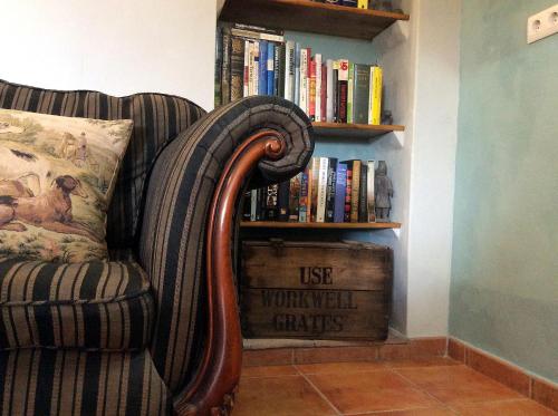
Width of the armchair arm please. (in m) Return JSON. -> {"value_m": 0.21}
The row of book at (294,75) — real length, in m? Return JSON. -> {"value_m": 0.64}
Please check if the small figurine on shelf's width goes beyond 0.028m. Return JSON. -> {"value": true}
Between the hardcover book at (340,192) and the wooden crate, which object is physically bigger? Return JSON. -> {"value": "wooden crate"}
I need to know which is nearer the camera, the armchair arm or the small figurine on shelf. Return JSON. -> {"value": "armchair arm"}
